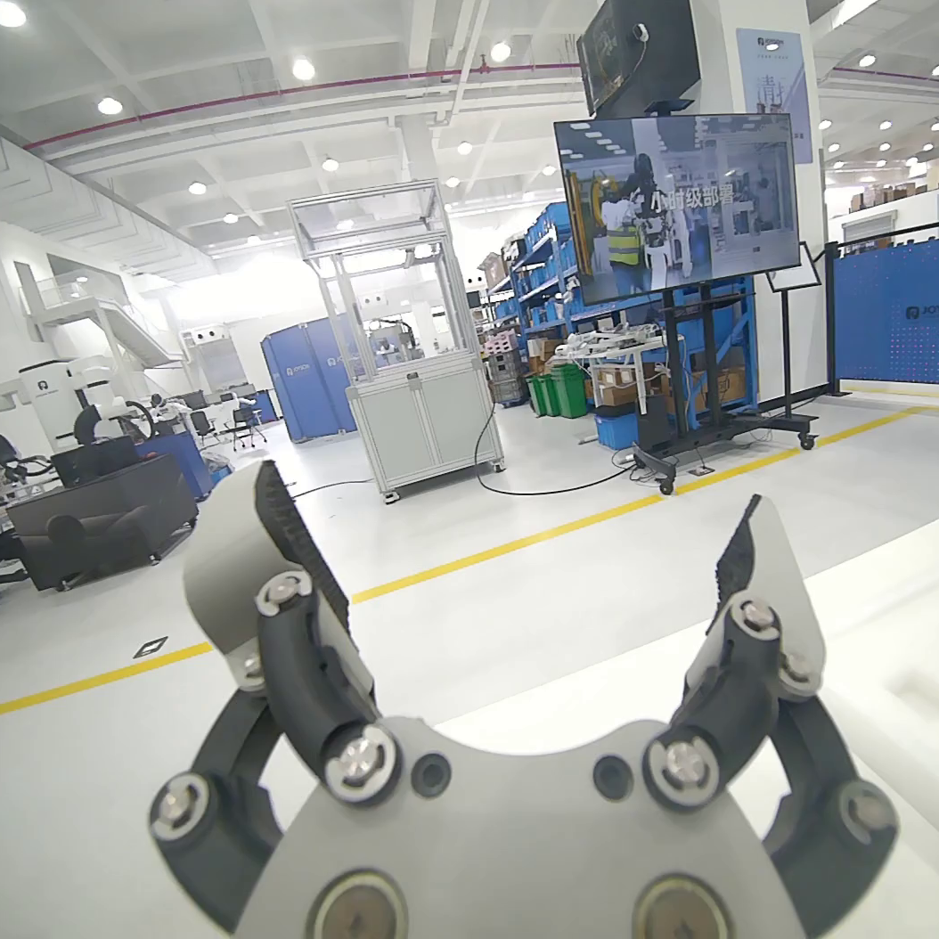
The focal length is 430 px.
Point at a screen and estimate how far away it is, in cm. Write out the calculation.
Position in the image: (686, 204)
Edge pixels: (671, 116), (695, 280)
Span in the image = sqrt((695 - 671)**2 + (280 - 116)**2) = 166 px
True span ~ 78.8 cm
Distance from the camera = focal length * true span / span in the image = 430 * 78.8 / 166 = 204.1 cm
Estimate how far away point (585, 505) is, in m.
2.33
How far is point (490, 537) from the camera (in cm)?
220.6
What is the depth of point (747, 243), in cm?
228.8
